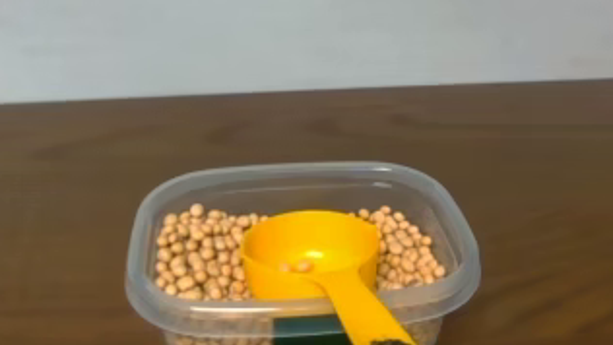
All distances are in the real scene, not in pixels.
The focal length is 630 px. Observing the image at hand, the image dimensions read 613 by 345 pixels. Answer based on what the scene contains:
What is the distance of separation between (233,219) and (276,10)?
30.9cm

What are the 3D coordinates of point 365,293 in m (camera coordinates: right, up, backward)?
(0.024, -0.049, -0.253)

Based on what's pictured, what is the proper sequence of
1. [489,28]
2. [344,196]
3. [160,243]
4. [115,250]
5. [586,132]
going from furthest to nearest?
[489,28] → [586,132] → [115,250] → [344,196] → [160,243]

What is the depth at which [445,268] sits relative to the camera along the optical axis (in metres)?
0.306

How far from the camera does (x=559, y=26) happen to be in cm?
65.2

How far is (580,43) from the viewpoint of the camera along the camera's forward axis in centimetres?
66.6

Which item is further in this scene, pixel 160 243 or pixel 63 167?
pixel 63 167

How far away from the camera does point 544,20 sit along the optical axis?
0.646m

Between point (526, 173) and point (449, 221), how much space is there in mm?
221

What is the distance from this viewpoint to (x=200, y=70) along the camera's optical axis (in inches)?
24.20

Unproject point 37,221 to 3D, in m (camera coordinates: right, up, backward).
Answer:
(-0.186, -0.035, -0.436)

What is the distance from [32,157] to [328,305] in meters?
0.354

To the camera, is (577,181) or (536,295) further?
(577,181)

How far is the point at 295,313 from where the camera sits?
25.4 centimetres

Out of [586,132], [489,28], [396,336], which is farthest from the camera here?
[489,28]

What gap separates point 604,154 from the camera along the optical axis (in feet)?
1.761

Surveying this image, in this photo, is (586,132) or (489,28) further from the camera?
(489,28)

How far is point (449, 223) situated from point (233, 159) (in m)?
0.242

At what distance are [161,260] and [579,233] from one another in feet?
0.957

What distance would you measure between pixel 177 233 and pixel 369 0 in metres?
0.372

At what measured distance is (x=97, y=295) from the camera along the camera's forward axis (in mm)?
371

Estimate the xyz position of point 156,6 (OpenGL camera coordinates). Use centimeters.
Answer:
(-13.7, 15.1, -57.7)

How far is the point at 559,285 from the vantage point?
38.3 cm
